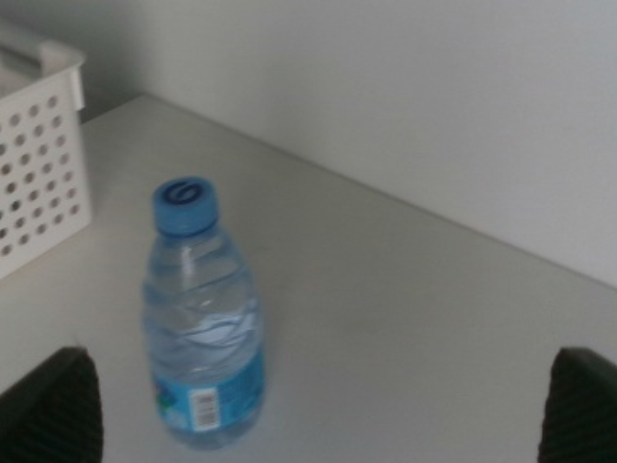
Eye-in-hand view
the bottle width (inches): 2.4
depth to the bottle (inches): 14.5
